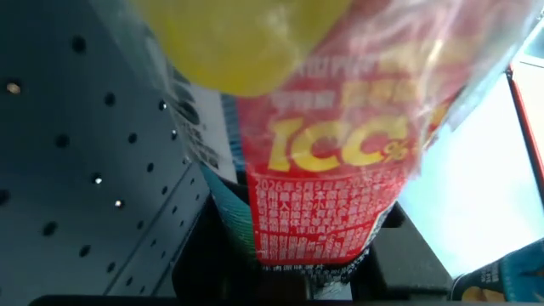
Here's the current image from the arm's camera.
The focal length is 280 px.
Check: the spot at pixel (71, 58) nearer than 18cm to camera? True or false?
True

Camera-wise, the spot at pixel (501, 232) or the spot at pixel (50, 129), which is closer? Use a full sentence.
Out of the spot at pixel (501, 232) and the spot at pixel (50, 129), closest to the camera is the spot at pixel (50, 129).

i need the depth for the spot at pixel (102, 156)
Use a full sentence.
The distance between the lens and the spot at pixel (102, 156) is 11.9cm.

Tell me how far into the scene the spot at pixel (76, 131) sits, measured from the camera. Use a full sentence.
Relative to the camera, the spot at pixel (76, 131) sits at a depth of 10.4cm.

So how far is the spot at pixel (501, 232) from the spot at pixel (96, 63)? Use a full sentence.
The distance of the spot at pixel (501, 232) from the spot at pixel (96, 63) is about 40.1cm.

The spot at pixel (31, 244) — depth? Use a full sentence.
As far as I can tell, the spot at pixel (31, 244) is 9.9cm from the camera.

